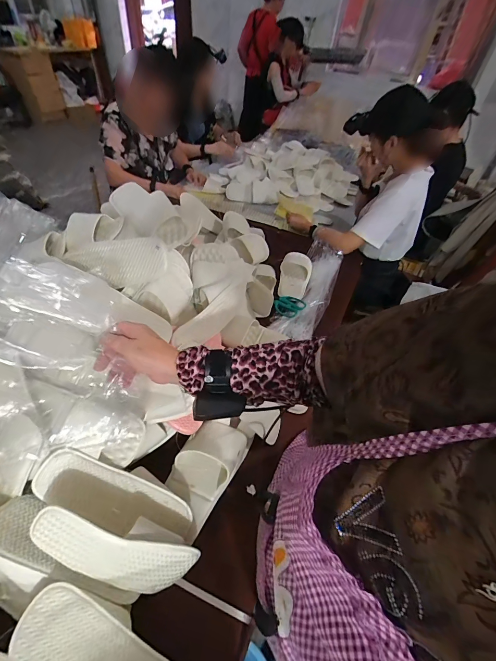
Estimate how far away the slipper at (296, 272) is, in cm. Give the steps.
Edges: (294, 252), (294, 298)
Real size across the view: about 15.5 cm
Apparent size = 298 - 252 = 46 px
Focal length: about 310 px
Depth = focal length * real size / apparent size = 310 * 15.5 / 46 = 104.5 cm
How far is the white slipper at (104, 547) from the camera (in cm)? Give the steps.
Edges: (29, 527), (185, 574)
Real size across the view: about 22.6 cm
Apparent size = sqrt((185 - 29)^2 + (574 - 527)^2) = 163 px
Depth = focal length * real size / apparent size = 310 * 22.6 / 163 = 43.0 cm
